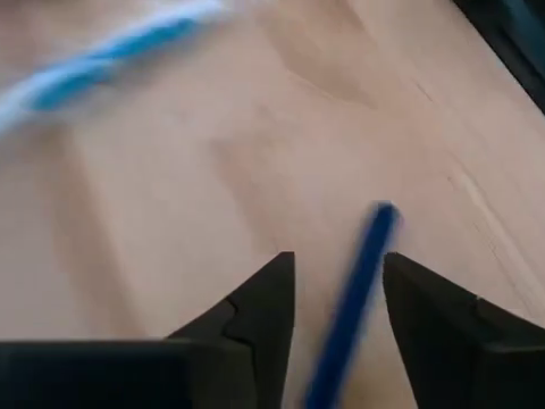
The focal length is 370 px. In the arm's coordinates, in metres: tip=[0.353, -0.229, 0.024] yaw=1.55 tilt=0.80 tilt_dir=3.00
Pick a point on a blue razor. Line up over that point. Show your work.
Blue razor: pixel (352, 297)
Going straight down, the gripper lands at: (328, 291)
Gap right in the image ≈ 0.008 m
Gap up in the image ≈ -0.002 m
Image right, in the arm's axes = (cos(yaw), sin(yaw)) = (cos(1.55), sin(1.55)) = (0.021, 1.000)
Image up, in the arm's axes = (-sin(yaw), cos(yaw)) = (-1.000, 0.021)
Move = gap right · image right + gap up · image up = 0.008 · (0.021, 1.000) + (-0.002) · (-1.000, 0.021) = (0.002, 0.008) m
Target = tip + move = (0.353, -0.229) + (0.002, 0.008) = (0.355, -0.221) m
Distance to move = √(0.002² + 0.008²) = 0.008 m
Lined up before moving (within 0.02 m)? 0.008 < 0.02, so yes
